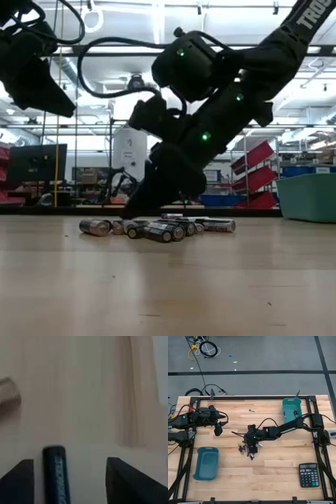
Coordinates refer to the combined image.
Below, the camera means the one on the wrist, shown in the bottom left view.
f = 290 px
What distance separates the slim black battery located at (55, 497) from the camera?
11.0 centimeters
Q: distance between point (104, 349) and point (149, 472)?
7.0 centimeters
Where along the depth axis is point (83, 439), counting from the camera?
13.4 centimeters
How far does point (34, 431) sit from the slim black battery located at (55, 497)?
3.3 centimeters
